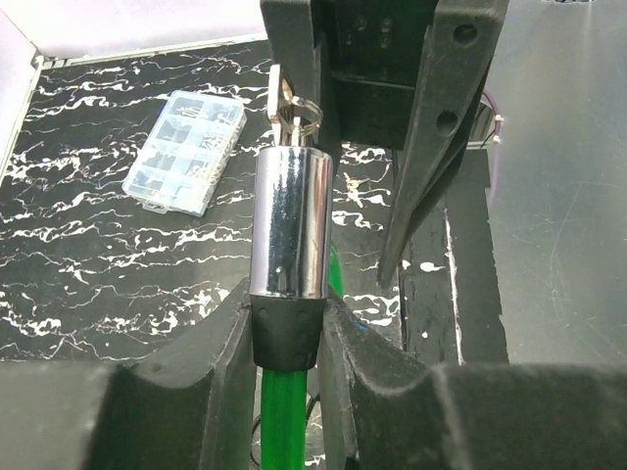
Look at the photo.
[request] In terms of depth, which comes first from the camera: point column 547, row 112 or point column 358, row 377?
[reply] Point column 358, row 377.
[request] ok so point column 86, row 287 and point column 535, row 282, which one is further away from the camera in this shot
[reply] Point column 86, row 287.
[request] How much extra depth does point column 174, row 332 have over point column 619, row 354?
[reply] Roughly 3.4 in.
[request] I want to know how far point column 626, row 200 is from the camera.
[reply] Roughly 22.4 in.
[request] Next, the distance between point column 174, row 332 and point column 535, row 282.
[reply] Roughly 19.0 in.
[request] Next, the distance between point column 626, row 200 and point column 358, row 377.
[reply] Roughly 25.4 in.
